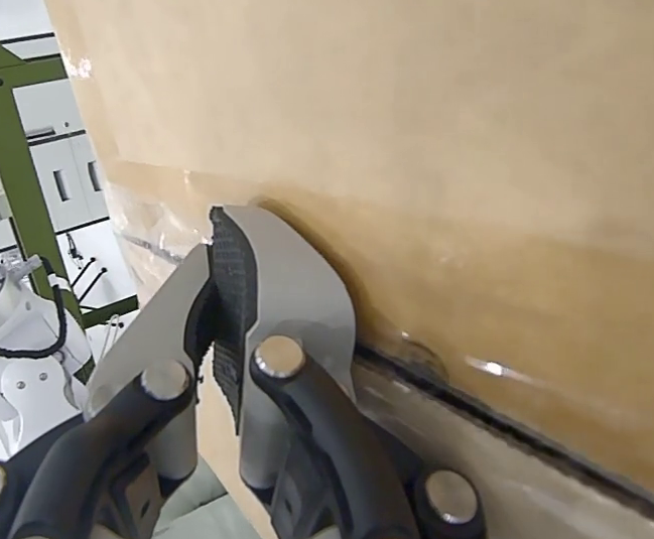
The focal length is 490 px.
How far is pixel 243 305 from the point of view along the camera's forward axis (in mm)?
102

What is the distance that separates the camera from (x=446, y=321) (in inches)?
3.43

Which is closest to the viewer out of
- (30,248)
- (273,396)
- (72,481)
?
(72,481)

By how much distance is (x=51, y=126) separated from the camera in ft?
4.803

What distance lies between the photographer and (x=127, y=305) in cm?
118.6

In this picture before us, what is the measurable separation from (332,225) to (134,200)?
0.367 ft

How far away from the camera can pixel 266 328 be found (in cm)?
9.4

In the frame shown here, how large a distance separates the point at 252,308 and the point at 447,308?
0.037 meters

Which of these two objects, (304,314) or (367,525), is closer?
(367,525)

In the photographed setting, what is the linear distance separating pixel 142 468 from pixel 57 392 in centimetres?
37.0

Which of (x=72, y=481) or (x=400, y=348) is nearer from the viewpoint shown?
(x=72, y=481)

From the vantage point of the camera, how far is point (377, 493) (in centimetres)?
7.1

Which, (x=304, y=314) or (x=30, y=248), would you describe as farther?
(x=30, y=248)

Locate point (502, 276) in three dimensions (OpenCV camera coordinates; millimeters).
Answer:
(25, 1, 75)

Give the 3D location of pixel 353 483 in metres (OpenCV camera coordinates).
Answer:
(0.003, 0.031, 0.072)

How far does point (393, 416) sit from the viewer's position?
106 mm

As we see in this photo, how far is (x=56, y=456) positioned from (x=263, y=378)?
0.115 ft

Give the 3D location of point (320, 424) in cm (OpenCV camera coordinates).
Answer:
(-0.2, 2.5, 7.9)

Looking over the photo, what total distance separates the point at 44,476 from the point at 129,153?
5.08 inches

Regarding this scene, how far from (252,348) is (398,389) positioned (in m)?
0.031

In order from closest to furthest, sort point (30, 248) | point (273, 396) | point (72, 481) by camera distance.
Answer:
point (72, 481) < point (273, 396) < point (30, 248)

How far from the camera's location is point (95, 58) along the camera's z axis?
15.3 centimetres

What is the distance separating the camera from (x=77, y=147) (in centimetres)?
154.3
